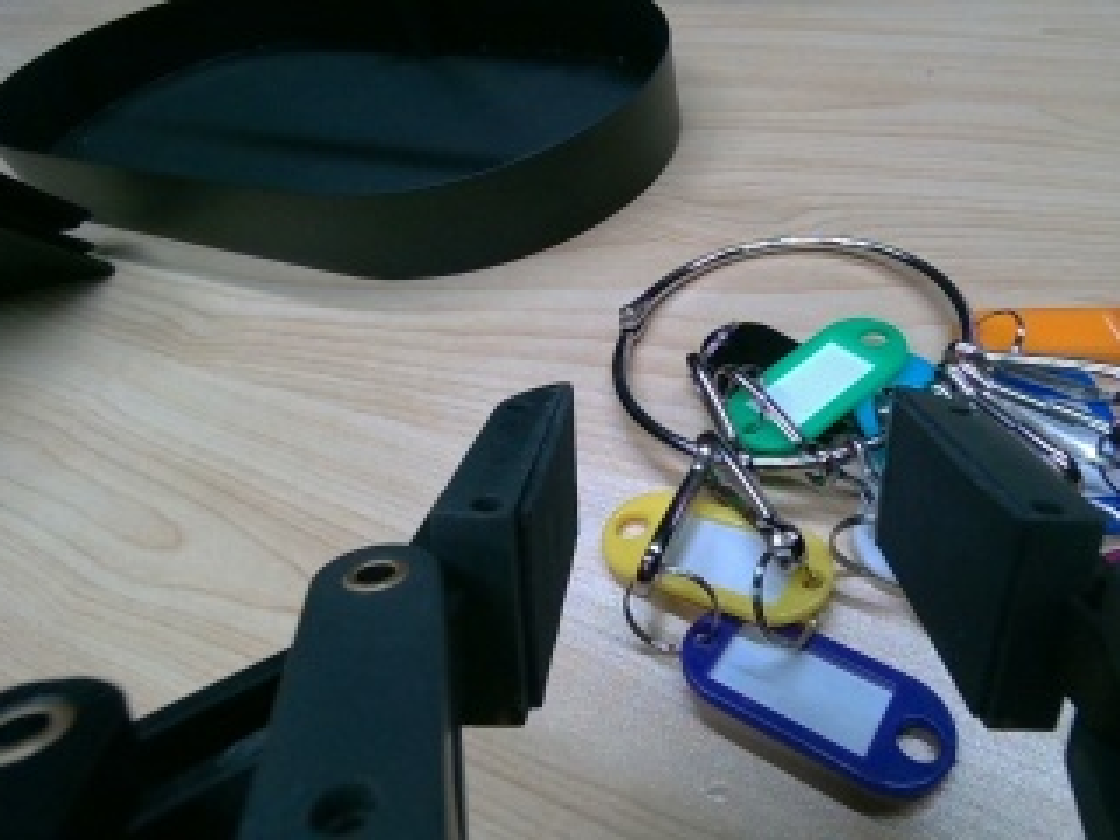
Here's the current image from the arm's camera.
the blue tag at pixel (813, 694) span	47 mm
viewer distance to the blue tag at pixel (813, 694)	128 mm
